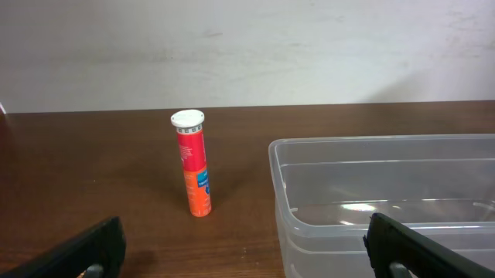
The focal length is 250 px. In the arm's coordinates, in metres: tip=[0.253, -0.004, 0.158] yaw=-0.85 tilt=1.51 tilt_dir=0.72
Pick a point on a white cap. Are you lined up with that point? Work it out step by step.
White cap: at (186, 119)
Where the gripper would land if lowered straight down: below the picture
Gap right in the picture ≈ -0.065 m
Gap up in the picture ≈ 0.173 m
Picture right, in the arm's axes = (cos(yaw), sin(yaw)) = (cos(-0.85), sin(-0.85)) = (0.660, -0.751)
Picture up, in the arm's axes = (-sin(yaw), cos(yaw)) = (0.751, 0.660)
Move = gap right × picture right + gap up × picture up = -0.065 × (0.660, -0.751) + 0.173 × (0.751, 0.660) = (0.087, 0.163) m
Target = tip + move = (0.253, -0.004) + (0.087, 0.163) = (0.340, 0.159) m
Length of the move = √(0.087² + 0.163²) = 0.185 m
Lined up (within 0.02 m)? 0.185 ≥ 0.02, so no
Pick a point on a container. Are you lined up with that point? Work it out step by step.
Container: at (418, 178)
Where the gripper would land if lowered straight down: below the picture
Gap right in the picture ≈ 0.227 m
Gap up in the picture ≈ 0.197 m
Picture right, in the arm's axes = (cos(yaw), sin(yaw)) = (cos(-0.85), sin(-0.85)) = (0.660, -0.751)
Picture up, in the arm's axes = (-sin(yaw), cos(yaw)) = (0.751, 0.660)
Move = gap right × picture right + gap up × picture up = 0.227 × (0.660, -0.751) + 0.197 × (0.751, 0.660) = (0.298, -0.040) m
Target = tip + move = (0.253, -0.004) + (0.298, -0.040) = (0.551, -0.044) m
Length of the move = √(0.298² + (-0.040)²) = 0.301 m
Lined up (within 0.02 m)? 0.301 ≥ 0.02, so no
